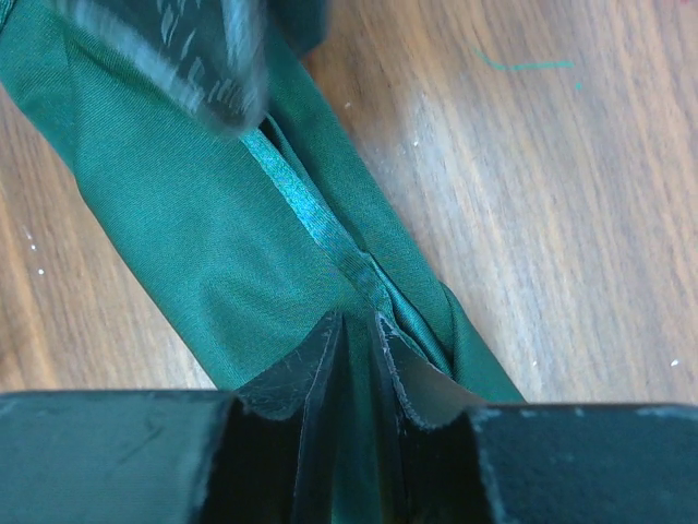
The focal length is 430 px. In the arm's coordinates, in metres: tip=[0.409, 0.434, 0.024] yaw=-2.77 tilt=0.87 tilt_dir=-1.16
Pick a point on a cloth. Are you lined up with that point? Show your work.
Cloth: pixel (251, 235)
Where the gripper would land if lowered straight down: (353, 320)
Error right in the image ≈ -0.034 m
Error up in the image ≈ 0.029 m
Image right, in the arm's axes = (cos(yaw), sin(yaw)) = (cos(-2.77), sin(-2.77)) = (-0.932, -0.363)
Image up, in the arm's axes = (-sin(yaw), cos(yaw)) = (0.363, -0.932)
Move = error right · image right + error up · image up = -0.034 · (-0.932, -0.363) + 0.029 · (0.363, -0.932) = (0.042, -0.015) m
New position = tip + move = (0.409, 0.434) + (0.042, -0.015) = (0.451, 0.419) m
Distance to move = √(0.042² + (-0.015)²) = 0.045 m
Lined up (within 0.02 m)? 0.045 ≥ 0.02, so no
